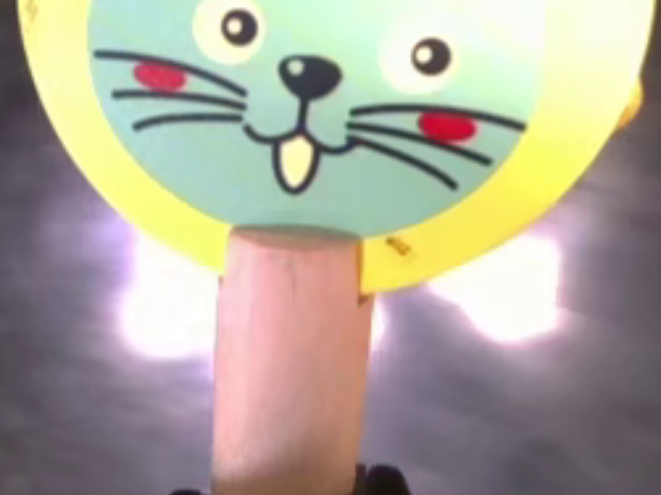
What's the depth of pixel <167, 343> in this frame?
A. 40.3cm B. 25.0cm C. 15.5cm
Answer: B.
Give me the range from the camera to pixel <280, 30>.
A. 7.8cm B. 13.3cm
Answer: A.
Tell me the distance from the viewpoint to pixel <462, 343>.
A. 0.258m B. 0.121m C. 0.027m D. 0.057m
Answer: A.
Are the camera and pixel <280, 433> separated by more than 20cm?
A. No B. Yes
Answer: A.
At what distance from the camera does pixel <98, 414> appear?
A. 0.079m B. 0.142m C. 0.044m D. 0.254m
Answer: D.
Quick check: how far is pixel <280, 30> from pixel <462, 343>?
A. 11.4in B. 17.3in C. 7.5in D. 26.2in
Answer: C.
